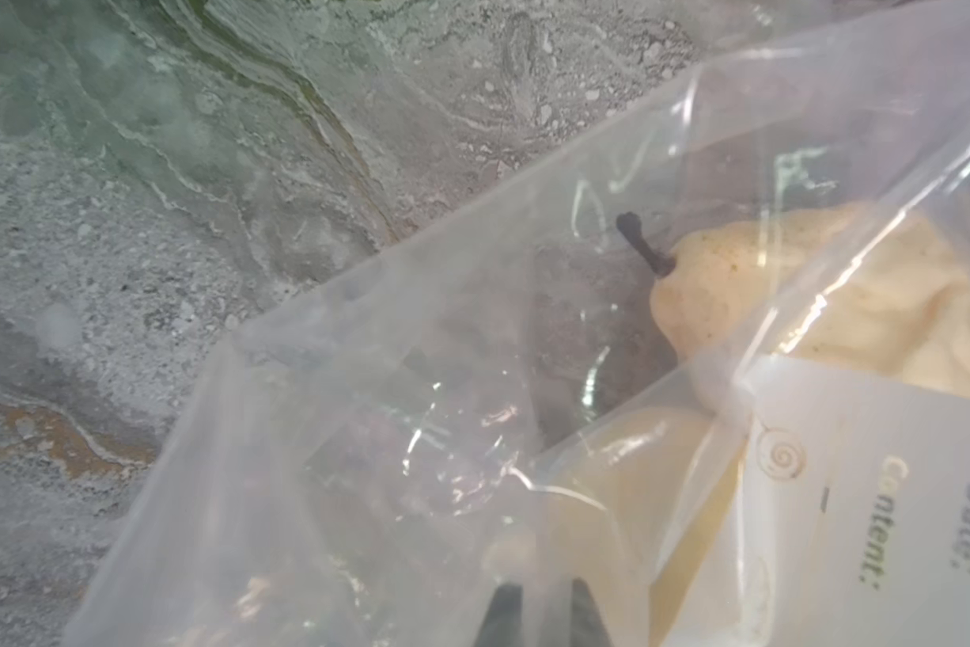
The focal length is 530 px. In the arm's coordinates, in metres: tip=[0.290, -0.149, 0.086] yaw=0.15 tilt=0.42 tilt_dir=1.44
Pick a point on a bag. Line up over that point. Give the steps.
Bag: pixel (361, 512)
Where the gripper would land: (513, 458)
Gap right in the image ~ -0.046 m
Gap up in the image ~ -0.013 m
Image right, in the arm's axes = (cos(yaw), sin(yaw)) = (cos(0.15), sin(0.15)) = (0.989, 0.149)
Image up, in the arm's axes = (-sin(yaw), cos(yaw)) = (-0.149, 0.989)
Move = gap right * image right + gap up * image up = -0.046 * (0.989, 0.149) + (-0.013) * (-0.149, 0.989) = (-0.044, -0.020) m
Target = tip + move = (0.290, -0.149) + (-0.044, -0.020) = (0.246, -0.169) m
Distance to move = sqrt((-0.044)**2 + (-0.020)**2) = 0.048 m
Already lined up (within 0.02 m)? 0.048 >= 0.02, so no
